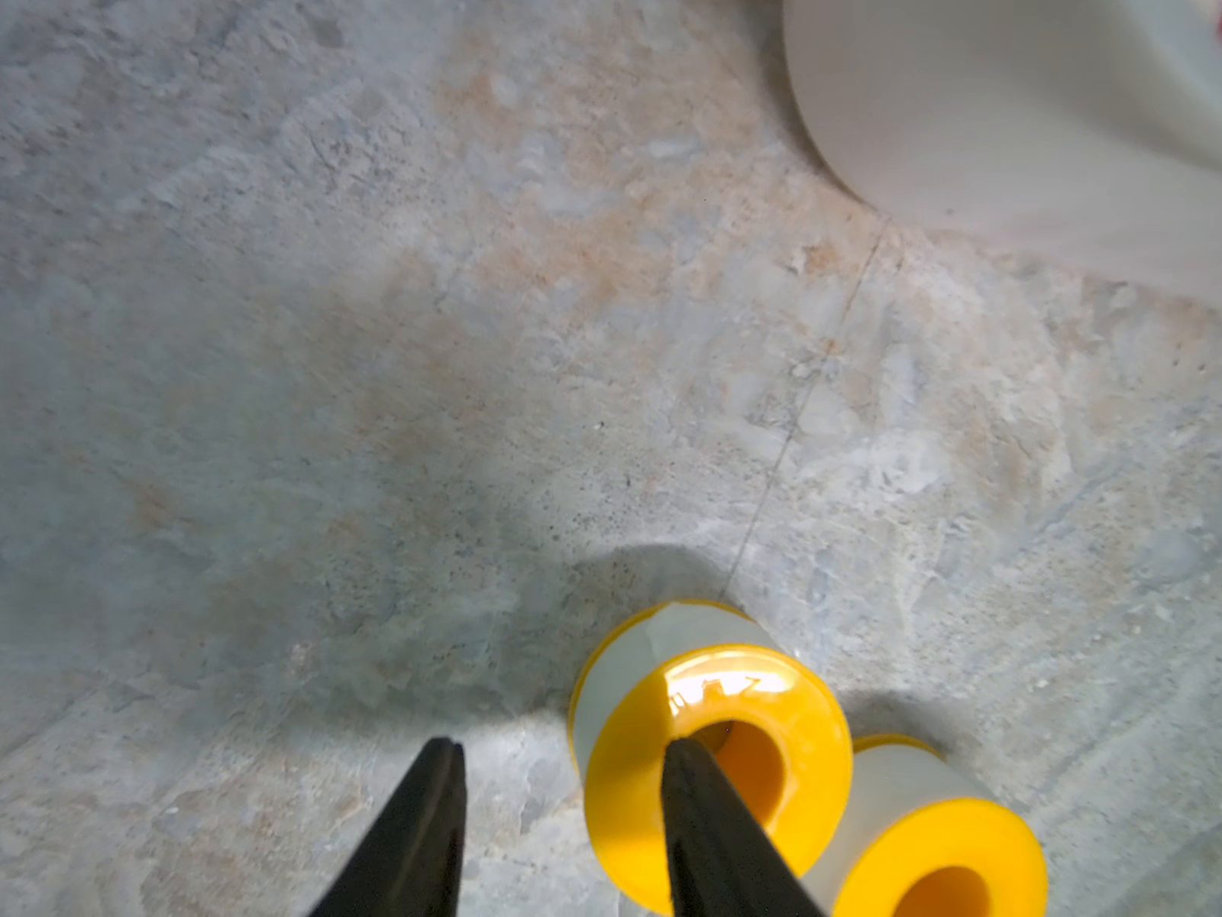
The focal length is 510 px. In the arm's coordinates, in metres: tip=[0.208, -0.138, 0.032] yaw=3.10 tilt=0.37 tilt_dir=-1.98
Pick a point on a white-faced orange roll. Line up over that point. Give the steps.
White-faced orange roll: pixel (688, 670)
Where the gripper would land: (557, 719)
Offset right in the picture ≈ 0.023 m
Offset up in the picture ≈ 0.015 m
Picture right, in the arm's axes = (cos(yaw), sin(yaw)) = (cos(3.10), sin(3.10)) = (-0.999, 0.042)
Picture up, in the arm's axes = (-sin(yaw), cos(yaw)) = (-0.042, -0.999)
Move = offset right · picture right + offset up · picture up = 0.023 · (-0.999, 0.042) + 0.015 · (-0.042, -0.999) = (-0.024, -0.014) m
Target = tip + move = (0.208, -0.138) + (-0.024, -0.014) = (0.184, -0.152) m
Length of the move = √((-0.024)² + (-0.014)²) = 0.028 m
Lined up before the move (within 0.02 m)? 0.028 ≥ 0.02, so no
